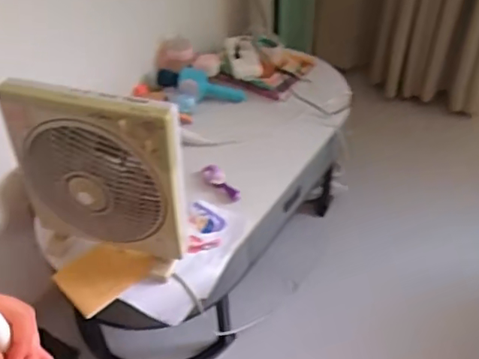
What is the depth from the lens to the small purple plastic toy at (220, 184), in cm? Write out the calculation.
Edges: (203, 167), (239, 199)
Physical size parallel to the image plane: about 11.1 cm
Size in pixels = sqrt((239 - 203)^2 + (199 - 167)^2) = 48 px
Focal length: about 540 px
Distance from the camera = focal length * physical size / size in pixels = 540 * 11.1 / 48 = 124.9 cm
